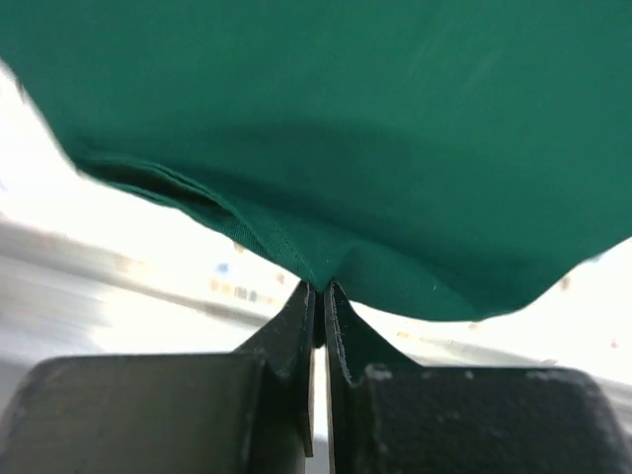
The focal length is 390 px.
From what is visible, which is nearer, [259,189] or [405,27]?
[405,27]

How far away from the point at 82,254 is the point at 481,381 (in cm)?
32.4

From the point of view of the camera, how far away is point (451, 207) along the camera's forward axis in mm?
253

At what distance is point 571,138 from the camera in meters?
0.23

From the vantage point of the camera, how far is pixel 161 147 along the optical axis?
0.843 ft

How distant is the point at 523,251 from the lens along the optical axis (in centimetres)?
25.9

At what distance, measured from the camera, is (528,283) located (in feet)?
0.87

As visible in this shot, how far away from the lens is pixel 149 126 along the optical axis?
253 mm

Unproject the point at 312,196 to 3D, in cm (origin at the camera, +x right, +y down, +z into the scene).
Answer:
(-0.8, -3.1, 25.8)

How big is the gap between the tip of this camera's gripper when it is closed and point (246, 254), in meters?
0.14

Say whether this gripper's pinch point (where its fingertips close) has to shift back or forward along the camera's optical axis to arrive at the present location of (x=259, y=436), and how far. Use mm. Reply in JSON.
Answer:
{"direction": "back", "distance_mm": 108}

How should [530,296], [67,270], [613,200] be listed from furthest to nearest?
[67,270] → [530,296] → [613,200]

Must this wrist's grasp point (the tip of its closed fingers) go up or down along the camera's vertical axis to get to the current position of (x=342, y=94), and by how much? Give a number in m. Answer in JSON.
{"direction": "up", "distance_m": 0.107}

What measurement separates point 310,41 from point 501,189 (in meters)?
0.15

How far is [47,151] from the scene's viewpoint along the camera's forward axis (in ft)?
0.86

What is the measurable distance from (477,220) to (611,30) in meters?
0.12

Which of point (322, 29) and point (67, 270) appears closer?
point (322, 29)

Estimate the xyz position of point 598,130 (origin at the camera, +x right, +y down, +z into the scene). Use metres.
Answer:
(0.163, -0.067, 0.228)

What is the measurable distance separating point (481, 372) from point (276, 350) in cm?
5.5

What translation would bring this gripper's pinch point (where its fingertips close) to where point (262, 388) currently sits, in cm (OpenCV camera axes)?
(-0.5, -0.3, -11.0)

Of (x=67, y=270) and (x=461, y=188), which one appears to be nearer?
(x=461, y=188)

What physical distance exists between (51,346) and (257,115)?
26.1cm

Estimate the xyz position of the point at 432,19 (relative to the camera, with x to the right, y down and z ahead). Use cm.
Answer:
(6.0, -12.5, 21.4)

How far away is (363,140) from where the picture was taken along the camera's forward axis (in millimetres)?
242

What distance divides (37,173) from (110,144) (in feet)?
0.20

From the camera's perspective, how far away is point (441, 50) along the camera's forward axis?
0.724 ft

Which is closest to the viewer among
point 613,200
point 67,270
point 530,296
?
point 613,200
